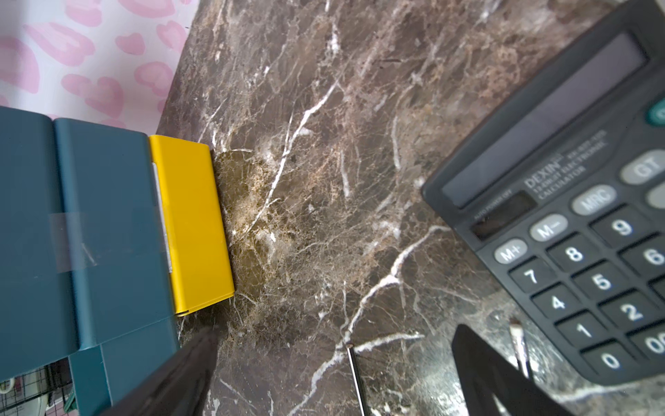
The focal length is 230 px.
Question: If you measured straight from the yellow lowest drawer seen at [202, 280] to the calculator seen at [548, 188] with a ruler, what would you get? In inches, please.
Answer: 12.6 inches.

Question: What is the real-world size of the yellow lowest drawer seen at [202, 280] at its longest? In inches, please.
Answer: 7.9 inches.

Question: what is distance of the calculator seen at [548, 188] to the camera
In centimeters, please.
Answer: 12.6 centimeters.

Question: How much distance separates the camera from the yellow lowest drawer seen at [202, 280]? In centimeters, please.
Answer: 27.5 centimeters.

